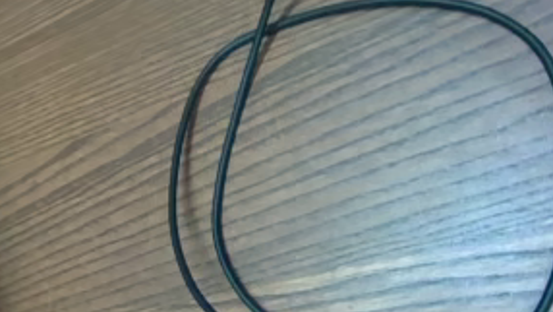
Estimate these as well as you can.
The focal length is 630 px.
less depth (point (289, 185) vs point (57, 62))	point (289, 185)
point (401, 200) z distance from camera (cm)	32.1
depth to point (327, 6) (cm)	35.9
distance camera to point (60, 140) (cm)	40.6
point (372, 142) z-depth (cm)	33.3
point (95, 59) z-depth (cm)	41.1
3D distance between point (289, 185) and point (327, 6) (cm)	10.1
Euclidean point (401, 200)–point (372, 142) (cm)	3.3
